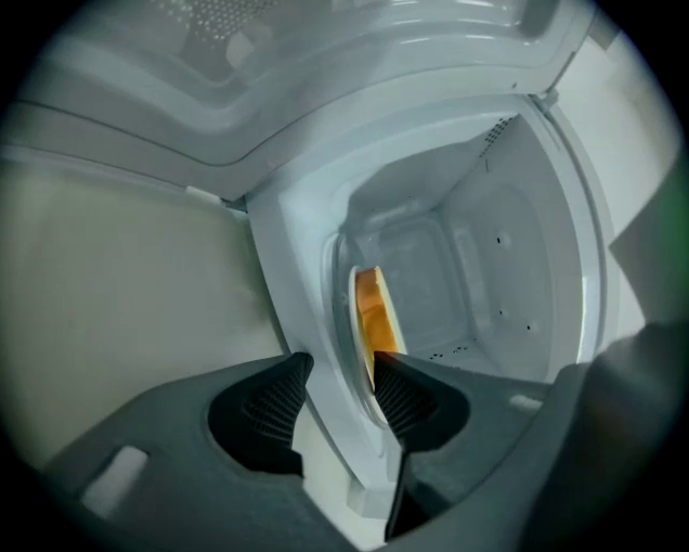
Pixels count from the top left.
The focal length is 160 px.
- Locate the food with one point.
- <373, 316>
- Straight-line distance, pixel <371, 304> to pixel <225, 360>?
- About 99 mm
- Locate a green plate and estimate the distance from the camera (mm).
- No green plate in view, so I can't say.
